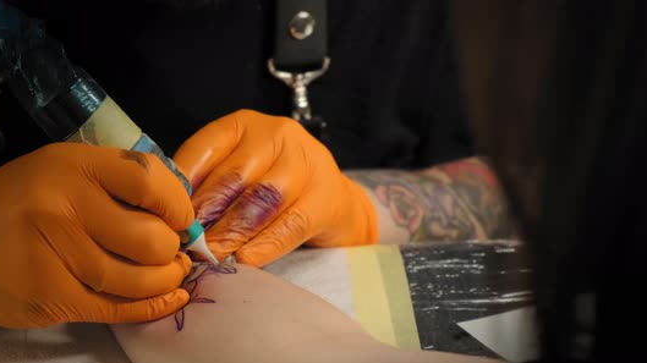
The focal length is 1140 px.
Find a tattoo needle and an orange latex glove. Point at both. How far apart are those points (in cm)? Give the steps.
Tattoo needle: at (197, 242), depth: about 69.9 cm
Orange latex glove: at (272, 188), depth: about 75.6 cm
Offset across the image: about 5.5 cm
Depth offset = 75.6 - 69.9 = 5.7 cm
Distance = sqrt(offset across the image^2 + depth offset^2) = sqrt(5.5^2 + 5.7^2) = 7.9 cm
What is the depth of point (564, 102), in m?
0.47
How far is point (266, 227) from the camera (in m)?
0.76
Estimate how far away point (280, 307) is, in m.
0.67
